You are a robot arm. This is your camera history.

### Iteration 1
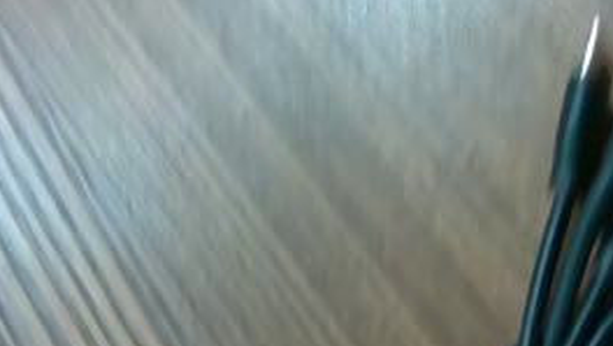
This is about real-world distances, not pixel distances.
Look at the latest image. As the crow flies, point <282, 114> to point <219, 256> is thirty-two millimetres.
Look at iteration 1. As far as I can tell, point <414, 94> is one hundred forty-six millimetres from the camera.

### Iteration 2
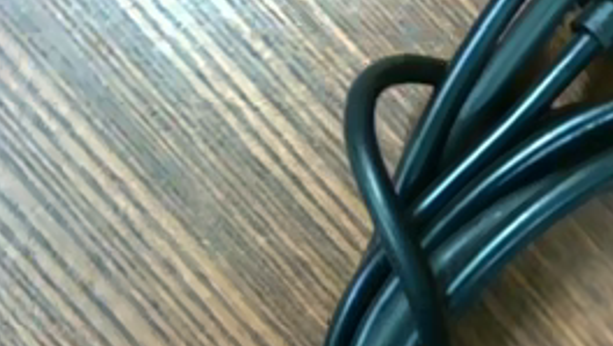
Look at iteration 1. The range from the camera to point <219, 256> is one hundred fifty-seven millimetres.

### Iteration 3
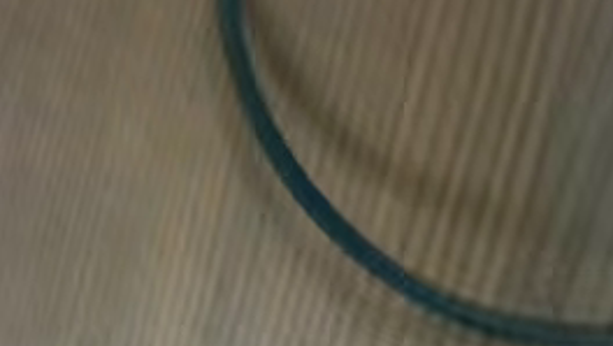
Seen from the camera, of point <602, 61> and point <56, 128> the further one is point <56, 128>.
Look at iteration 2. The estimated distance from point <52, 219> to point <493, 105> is sixty-one millimetres.

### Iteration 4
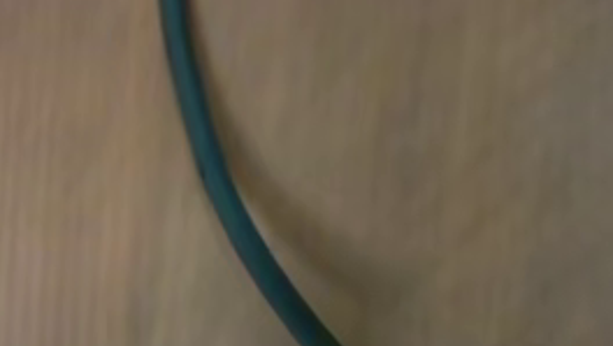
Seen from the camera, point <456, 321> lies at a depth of ninety-one millimetres.

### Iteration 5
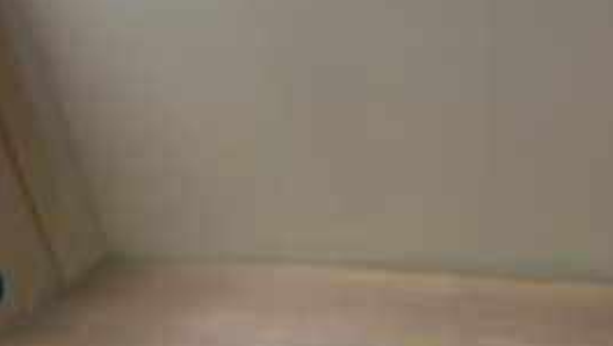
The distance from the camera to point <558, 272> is nine hundred ninety-three millimetres.
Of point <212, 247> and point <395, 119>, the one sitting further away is point <212, 247>.

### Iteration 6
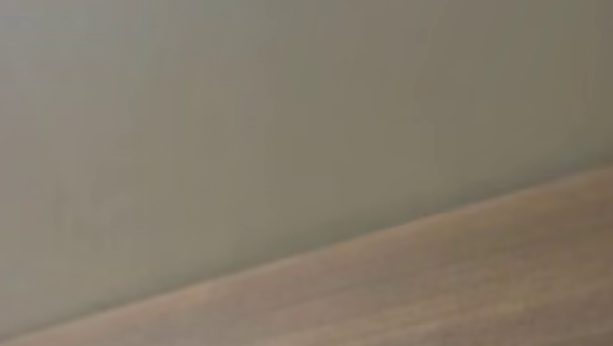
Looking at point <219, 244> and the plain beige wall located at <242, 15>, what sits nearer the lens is the plain beige wall located at <242, 15>.
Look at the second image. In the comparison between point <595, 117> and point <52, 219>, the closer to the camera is point <595, 117>.
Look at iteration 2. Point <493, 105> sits eighty-nine millimetres from the camera.
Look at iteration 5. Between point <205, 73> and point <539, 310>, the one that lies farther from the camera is point <205, 73>.
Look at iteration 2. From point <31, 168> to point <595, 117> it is seventy-four millimetres.
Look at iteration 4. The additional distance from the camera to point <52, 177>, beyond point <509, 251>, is thirty-two millimetres.
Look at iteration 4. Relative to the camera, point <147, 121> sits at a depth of one hundred fifteen millimetres.
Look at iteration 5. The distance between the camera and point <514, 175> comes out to nine hundred sixty-eight millimetres.
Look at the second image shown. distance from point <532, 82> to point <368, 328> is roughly thirty-five millimetres
